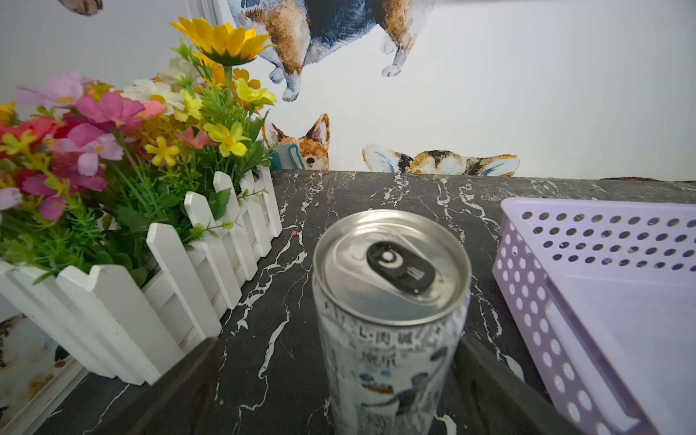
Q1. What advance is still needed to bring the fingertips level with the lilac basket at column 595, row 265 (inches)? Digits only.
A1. 5.2

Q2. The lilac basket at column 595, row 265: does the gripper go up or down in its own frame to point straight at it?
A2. down

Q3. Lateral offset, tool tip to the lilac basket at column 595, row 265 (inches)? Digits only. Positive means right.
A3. +10.0

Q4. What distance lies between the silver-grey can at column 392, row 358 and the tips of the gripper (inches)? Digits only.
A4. 1.3

